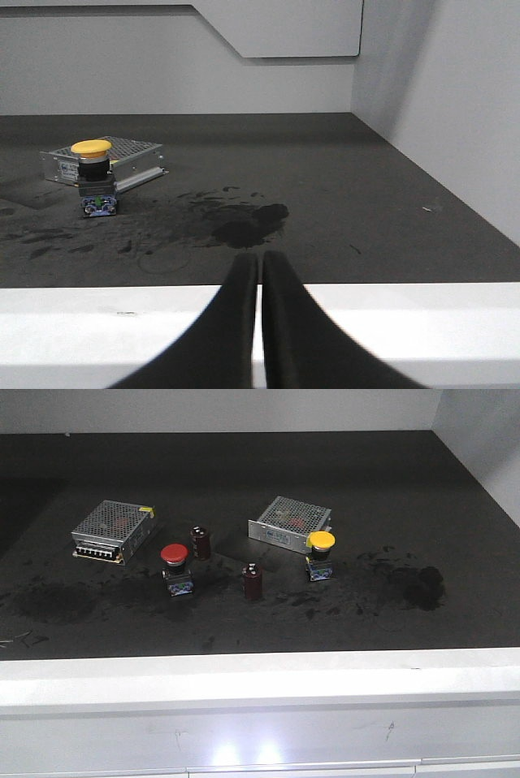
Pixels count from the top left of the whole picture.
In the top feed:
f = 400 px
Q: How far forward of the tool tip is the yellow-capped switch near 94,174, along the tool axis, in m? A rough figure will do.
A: About 0.29 m along the axis.
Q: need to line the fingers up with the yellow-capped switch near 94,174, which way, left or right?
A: Hmm, left.
